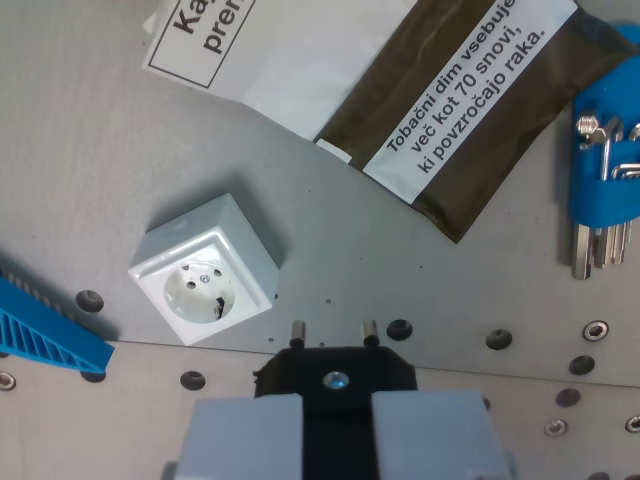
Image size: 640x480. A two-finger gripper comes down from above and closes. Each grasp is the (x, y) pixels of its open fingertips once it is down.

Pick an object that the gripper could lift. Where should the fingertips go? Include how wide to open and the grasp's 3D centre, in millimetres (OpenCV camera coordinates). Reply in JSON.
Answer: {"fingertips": [[190, 200], [284, 301]], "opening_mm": 87, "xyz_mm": [-50, 1, 370]}

